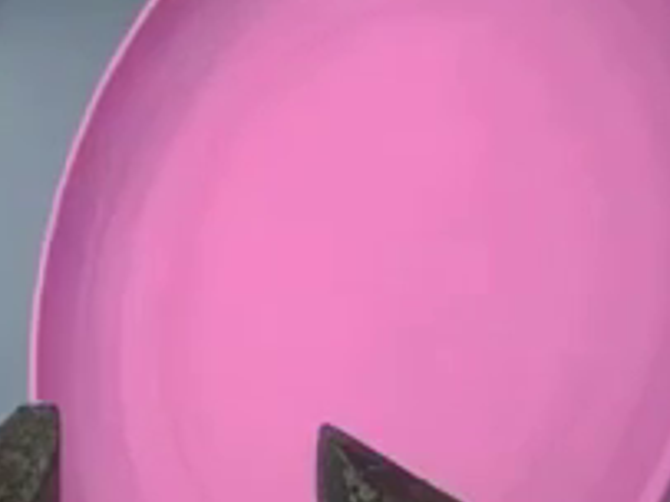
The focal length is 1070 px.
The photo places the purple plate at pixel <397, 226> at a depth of 0.251 m.
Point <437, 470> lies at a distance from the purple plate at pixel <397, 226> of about 0.056 m.
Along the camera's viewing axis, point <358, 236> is 0.259 m out.
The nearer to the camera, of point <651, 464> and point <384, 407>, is point <651, 464>.
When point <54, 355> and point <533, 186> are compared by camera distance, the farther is point <54, 355>.
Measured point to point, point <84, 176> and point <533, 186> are 0.134 m apart.
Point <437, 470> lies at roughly 0.226 m from the camera.
